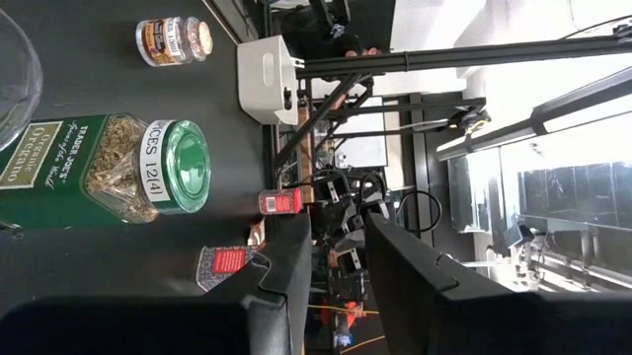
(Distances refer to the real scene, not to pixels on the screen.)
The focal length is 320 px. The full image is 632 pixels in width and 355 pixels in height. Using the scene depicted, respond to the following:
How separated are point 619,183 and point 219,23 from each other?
2812 mm

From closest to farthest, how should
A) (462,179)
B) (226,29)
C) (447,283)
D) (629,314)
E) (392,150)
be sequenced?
(629,314) → (447,283) → (226,29) → (462,179) → (392,150)

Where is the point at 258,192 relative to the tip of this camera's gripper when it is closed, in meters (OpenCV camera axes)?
(-0.127, 0.018, 0.579)

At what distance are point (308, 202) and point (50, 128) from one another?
2.055 feet

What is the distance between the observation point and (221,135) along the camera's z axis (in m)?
0.490

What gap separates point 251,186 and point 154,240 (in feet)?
1.114

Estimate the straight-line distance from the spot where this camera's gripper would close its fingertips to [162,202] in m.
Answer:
0.083

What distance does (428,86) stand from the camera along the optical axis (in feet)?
15.148

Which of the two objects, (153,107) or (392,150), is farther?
(392,150)

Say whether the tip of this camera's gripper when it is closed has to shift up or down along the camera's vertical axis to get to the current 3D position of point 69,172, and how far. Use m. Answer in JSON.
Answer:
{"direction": "up", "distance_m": 0.020}

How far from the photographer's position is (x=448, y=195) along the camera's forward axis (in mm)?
4625

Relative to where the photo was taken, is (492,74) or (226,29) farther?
(492,74)

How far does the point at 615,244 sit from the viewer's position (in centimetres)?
231.2

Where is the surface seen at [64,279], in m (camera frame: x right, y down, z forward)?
(-0.162, 0.068, 0.207)

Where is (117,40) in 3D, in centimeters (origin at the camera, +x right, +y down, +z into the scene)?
(-16.6, -11.5, 27.1)

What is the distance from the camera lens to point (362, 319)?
364.6cm

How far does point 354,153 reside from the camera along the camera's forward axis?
4.942 m

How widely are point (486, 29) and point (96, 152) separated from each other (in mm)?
4612

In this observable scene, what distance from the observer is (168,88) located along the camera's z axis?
343 mm

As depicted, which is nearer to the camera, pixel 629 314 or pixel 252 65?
pixel 629 314

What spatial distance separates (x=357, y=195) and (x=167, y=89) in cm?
39.6

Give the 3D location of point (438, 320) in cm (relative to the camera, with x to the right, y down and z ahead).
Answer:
(2.4, 2.7, 6.0)

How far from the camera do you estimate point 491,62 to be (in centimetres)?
73.8

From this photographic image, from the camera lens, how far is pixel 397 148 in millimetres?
4938

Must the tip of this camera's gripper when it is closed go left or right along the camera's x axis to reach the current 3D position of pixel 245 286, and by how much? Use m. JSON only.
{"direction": "left", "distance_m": 0.023}

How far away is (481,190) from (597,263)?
1.503m

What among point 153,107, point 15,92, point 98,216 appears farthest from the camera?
point 153,107
